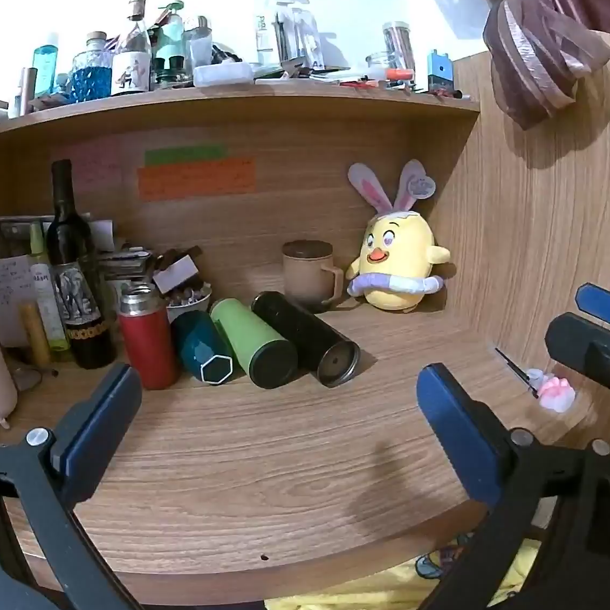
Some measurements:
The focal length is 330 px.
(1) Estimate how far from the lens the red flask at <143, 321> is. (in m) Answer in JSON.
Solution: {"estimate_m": 0.356}
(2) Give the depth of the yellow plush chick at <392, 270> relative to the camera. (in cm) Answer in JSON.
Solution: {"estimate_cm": 52.8}
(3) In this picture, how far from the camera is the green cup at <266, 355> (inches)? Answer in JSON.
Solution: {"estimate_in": 14.8}
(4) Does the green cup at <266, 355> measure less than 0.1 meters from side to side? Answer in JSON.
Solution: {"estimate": true}
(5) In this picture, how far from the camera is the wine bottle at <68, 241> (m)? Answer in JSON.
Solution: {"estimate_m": 0.372}
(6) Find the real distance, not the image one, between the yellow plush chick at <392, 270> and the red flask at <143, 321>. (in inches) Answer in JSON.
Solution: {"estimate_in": 15.3}
